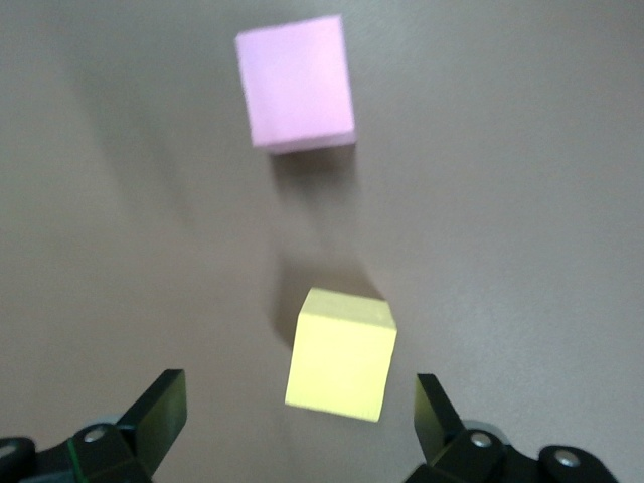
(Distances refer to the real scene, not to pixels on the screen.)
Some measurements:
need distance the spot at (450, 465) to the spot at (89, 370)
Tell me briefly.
Approximately 32.3 cm.
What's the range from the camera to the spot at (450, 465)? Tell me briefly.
9.0 cm.
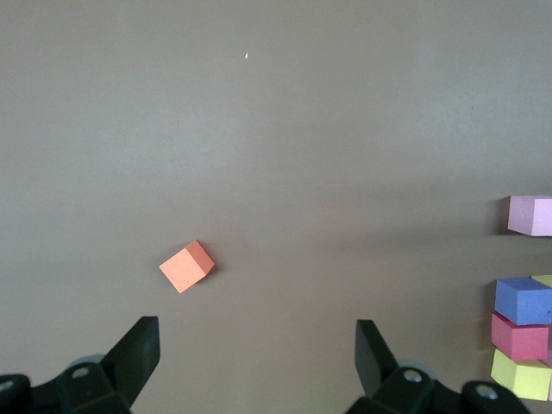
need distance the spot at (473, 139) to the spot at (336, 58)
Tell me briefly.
Approximately 27.8 cm.
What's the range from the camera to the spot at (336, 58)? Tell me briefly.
57.2 cm.
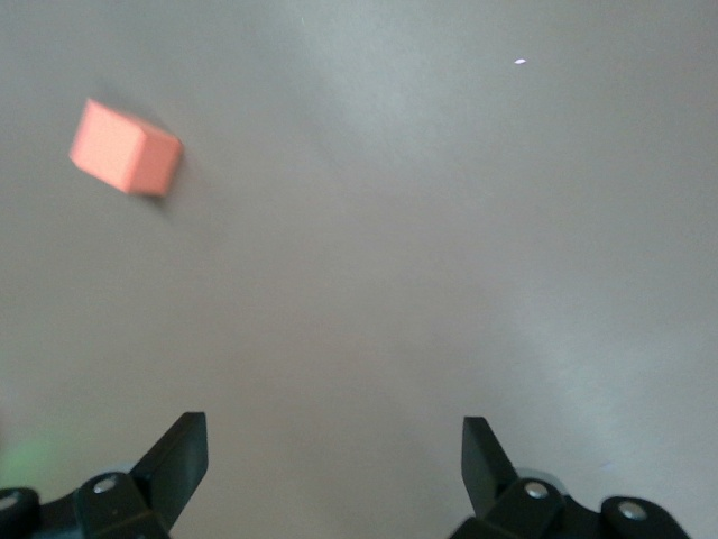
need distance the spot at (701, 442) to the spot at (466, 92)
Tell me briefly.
Approximately 40.8 cm.
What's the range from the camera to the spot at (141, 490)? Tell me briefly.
11.1 cm.
